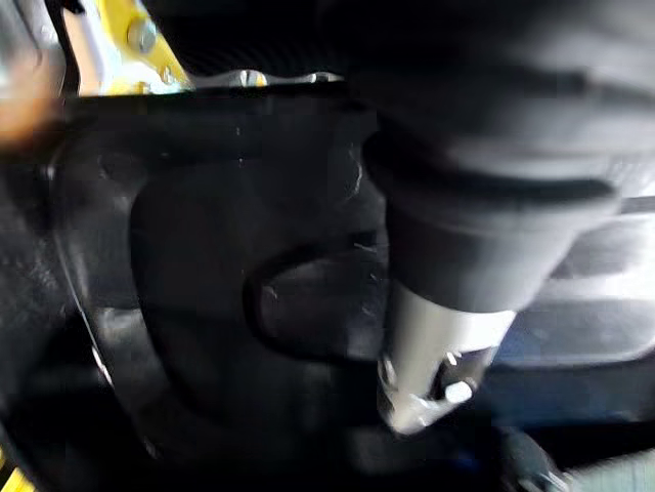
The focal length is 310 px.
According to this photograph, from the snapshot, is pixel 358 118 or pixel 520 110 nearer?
pixel 520 110

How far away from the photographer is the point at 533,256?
0.064 meters

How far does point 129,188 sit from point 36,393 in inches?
3.62

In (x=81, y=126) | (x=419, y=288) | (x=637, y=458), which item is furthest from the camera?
(x=637, y=458)

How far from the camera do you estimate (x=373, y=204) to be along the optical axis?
0.103m

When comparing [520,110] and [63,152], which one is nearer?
[520,110]

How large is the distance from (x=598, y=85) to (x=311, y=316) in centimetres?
10.0

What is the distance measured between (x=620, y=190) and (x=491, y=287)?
0.028m

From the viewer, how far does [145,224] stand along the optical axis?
0.117 m

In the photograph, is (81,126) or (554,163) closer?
(554,163)

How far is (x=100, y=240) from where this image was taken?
122mm

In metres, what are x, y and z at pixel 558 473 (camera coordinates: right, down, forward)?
(0.099, 0.097, 0.136)

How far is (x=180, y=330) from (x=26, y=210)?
0.069 metres

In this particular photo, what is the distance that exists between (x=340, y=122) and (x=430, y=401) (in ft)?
0.276

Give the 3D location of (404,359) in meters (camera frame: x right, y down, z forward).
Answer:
(0.019, 0.028, 0.083)

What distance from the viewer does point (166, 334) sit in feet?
0.452

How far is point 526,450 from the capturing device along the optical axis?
124 millimetres

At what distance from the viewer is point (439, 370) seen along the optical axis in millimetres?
80

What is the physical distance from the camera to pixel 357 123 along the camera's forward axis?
0.303 ft

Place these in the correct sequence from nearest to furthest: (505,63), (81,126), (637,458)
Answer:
(505,63) → (81,126) → (637,458)

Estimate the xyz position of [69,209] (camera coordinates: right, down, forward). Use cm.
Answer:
(-9.9, -1.7, 11.6)

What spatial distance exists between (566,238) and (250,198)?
0.289 ft

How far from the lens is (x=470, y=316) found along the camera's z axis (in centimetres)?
7.1
